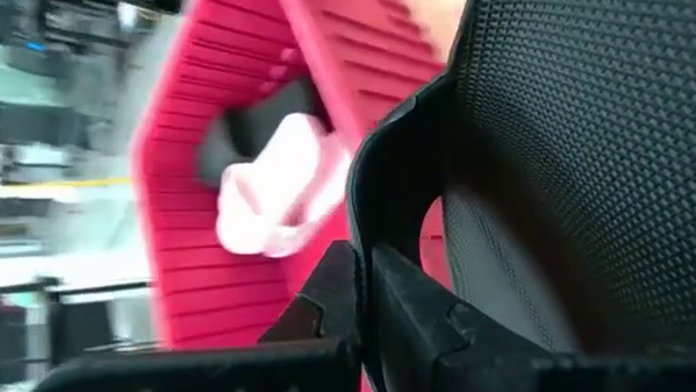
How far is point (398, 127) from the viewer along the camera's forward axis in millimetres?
123

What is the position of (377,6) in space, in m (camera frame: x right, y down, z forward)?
(0.029, -0.191, 0.437)

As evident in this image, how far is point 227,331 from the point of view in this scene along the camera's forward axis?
590mm

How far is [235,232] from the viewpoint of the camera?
1.890 ft

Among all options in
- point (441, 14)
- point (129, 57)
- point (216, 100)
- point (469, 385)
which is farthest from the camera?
point (129, 57)

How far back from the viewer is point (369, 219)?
4.38 inches

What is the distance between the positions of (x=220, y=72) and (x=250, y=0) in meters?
0.114

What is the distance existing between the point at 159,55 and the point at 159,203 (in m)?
3.525

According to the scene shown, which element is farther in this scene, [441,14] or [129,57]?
[129,57]

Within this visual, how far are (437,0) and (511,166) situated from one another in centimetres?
39.8

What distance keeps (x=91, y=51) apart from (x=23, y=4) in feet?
5.915

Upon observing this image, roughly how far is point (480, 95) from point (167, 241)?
1.848 ft

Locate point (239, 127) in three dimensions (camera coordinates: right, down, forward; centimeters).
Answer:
(-15.2, -9.6, 60.9)

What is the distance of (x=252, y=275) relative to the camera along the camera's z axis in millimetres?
657

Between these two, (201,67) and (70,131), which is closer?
(201,67)

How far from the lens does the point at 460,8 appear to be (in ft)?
1.495

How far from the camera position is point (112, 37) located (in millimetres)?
4013

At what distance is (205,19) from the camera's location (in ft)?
1.635

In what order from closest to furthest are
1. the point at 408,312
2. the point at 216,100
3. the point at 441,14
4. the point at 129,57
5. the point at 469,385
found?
the point at 469,385
the point at 408,312
the point at 441,14
the point at 216,100
the point at 129,57

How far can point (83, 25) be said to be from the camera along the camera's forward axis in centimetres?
399.8

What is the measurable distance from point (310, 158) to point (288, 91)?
4.26 inches

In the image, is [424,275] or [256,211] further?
[256,211]

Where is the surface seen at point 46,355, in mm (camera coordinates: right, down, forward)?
(-1645, 873, 2325)
